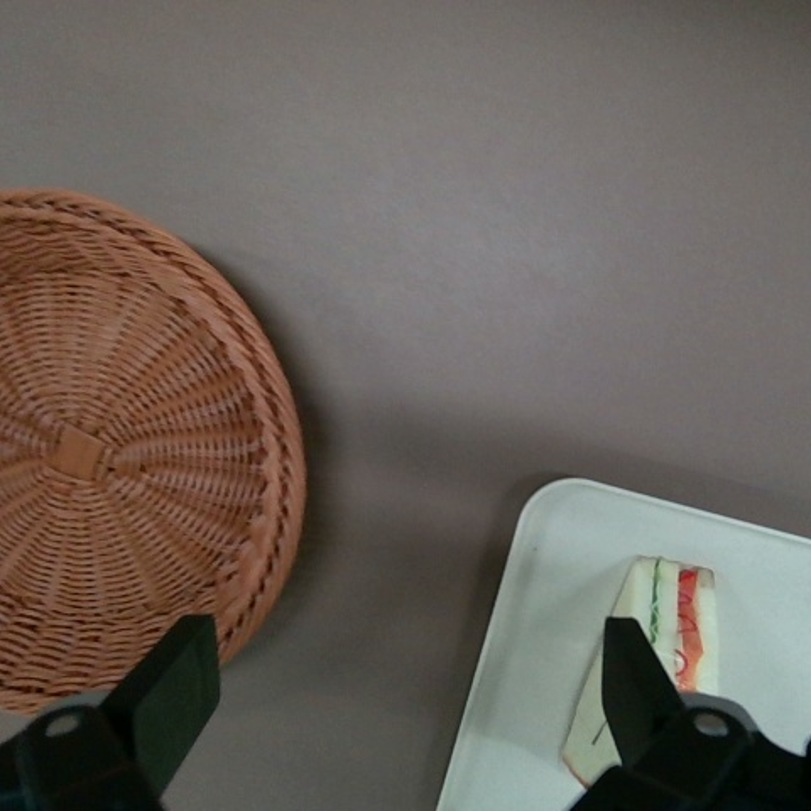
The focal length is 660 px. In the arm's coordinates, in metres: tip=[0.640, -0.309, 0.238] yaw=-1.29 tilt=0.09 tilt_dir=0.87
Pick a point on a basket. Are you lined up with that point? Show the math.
Basket: pixel (80, 448)
Going straight down, the gripper lands at: (461, 463)
Gap right in the image ~ -0.229 m
Gap up in the image ~ 0.014 m
Image right, in the arm's axes = (cos(yaw), sin(yaw)) = (cos(-1.29), sin(-1.29)) = (0.277, -0.961)
Image up, in the arm's axes = (-sin(yaw), cos(yaw)) = (0.961, 0.277)
Move = gap right * image right + gap up * image up = -0.229 * (0.277, -0.961) + 0.014 * (0.961, 0.277) = (-0.050, 0.224) m
Target = tip + move = (0.640, -0.309) + (-0.050, 0.224) = (0.590, -0.085) m
Distance to move = sqrt((-0.050)**2 + 0.224**2) = 0.230 m
Lined up (within 0.02 m)? 0.230 >= 0.02, so no
